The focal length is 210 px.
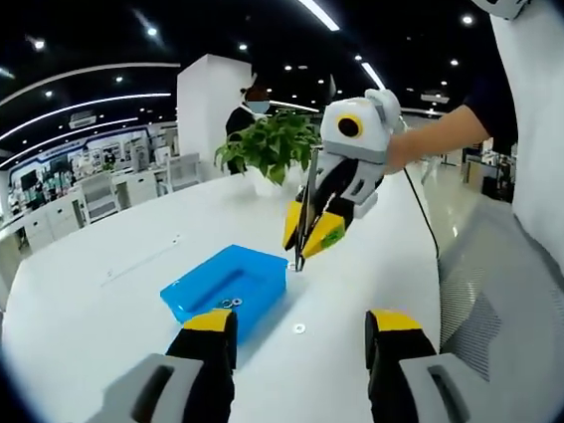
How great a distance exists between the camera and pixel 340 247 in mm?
436

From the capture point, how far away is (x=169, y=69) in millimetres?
3031

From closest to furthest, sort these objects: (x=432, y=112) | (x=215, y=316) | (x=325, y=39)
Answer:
(x=215, y=316), (x=325, y=39), (x=432, y=112)

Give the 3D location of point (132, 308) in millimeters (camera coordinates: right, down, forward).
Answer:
(-260, 160, 264)

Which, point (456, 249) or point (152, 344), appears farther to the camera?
point (456, 249)

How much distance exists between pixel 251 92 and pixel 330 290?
5.601ft

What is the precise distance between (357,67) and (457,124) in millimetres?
4634

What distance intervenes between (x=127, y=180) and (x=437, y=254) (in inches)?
111.17

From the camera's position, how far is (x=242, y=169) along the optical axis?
0.81 m

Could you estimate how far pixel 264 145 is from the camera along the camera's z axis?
0.71m

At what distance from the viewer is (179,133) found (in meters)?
3.41

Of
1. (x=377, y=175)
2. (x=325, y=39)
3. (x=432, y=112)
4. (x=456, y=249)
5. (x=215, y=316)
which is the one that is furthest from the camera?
(x=432, y=112)

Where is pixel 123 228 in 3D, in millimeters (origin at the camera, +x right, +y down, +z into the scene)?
(-577, 55, 602)

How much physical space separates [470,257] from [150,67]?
15.582 feet

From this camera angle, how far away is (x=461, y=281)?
0.828 feet

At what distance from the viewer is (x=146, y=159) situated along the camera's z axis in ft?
9.29

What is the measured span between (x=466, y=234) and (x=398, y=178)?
3.095 ft

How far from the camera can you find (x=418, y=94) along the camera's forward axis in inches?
162.03

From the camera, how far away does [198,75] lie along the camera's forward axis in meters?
2.79

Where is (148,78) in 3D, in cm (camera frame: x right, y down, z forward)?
(-287.3, -279.4, 308.2)

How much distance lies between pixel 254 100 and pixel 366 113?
1.61 meters

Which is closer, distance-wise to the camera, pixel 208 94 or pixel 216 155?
pixel 216 155
